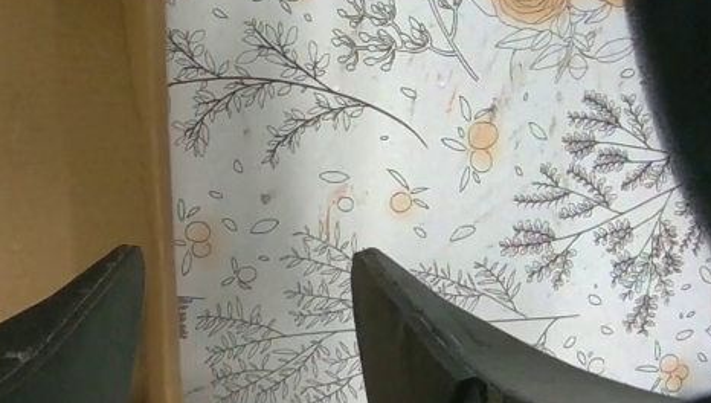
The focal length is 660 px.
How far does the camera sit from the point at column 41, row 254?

0.215 m

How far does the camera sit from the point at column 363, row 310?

0.138 m

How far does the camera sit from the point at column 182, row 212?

0.231 m

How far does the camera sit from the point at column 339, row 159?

0.249 m

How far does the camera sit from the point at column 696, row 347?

0.319 m

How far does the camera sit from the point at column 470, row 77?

0.265 m

